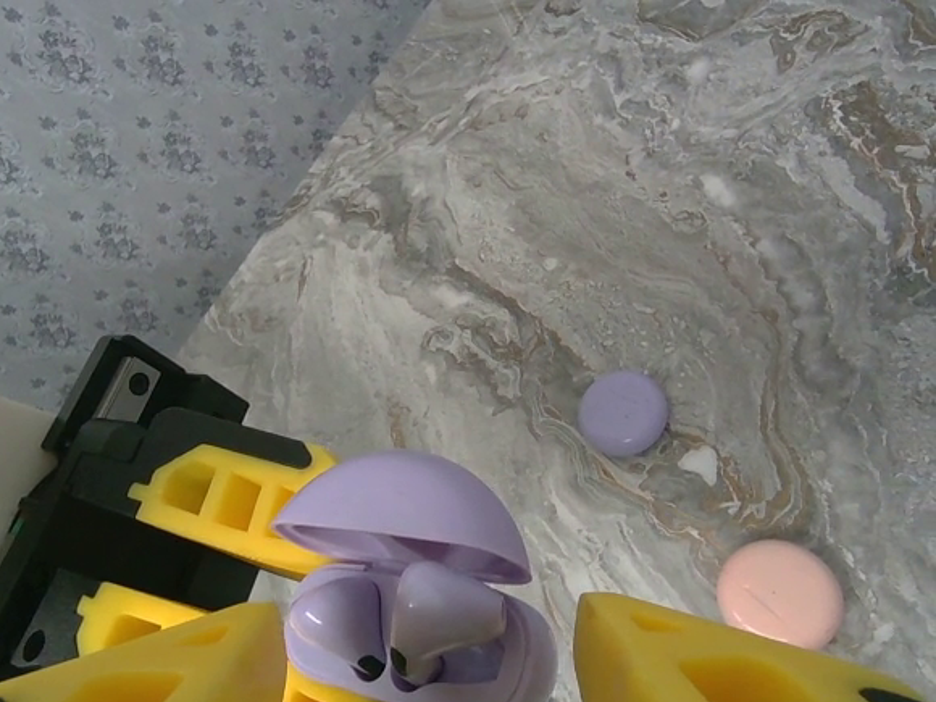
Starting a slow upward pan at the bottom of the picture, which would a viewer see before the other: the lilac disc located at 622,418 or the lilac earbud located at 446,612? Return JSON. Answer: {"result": "the lilac earbud"}
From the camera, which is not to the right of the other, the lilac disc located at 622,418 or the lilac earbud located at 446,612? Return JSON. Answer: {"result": "the lilac earbud"}
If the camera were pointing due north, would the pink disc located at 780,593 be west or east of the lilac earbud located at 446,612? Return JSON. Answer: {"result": "east"}
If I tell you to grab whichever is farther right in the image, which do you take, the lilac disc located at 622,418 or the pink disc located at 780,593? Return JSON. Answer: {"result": "the pink disc"}
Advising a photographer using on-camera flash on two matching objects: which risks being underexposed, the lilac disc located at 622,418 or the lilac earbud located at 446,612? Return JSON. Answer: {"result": "the lilac disc"}
